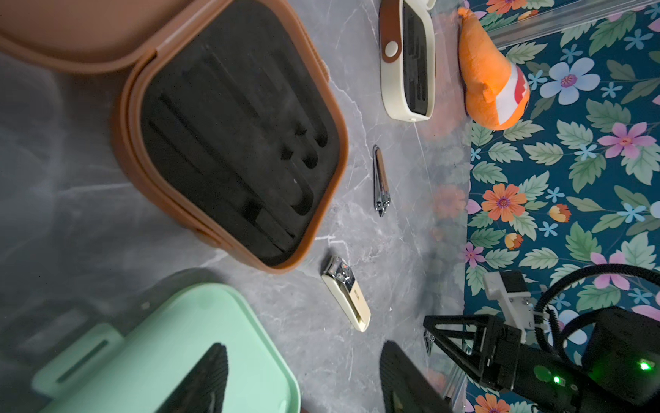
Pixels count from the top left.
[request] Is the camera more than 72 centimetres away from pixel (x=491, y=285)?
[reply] No.
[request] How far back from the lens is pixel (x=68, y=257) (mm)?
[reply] ~76 millimetres.
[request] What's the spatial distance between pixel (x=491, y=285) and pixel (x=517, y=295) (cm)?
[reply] ~2.8 centimetres.
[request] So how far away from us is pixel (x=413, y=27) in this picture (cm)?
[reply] ~26.1 centimetres.
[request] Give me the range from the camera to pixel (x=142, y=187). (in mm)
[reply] ~86 millimetres.
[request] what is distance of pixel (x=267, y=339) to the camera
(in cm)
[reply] ~14.0 centimetres.
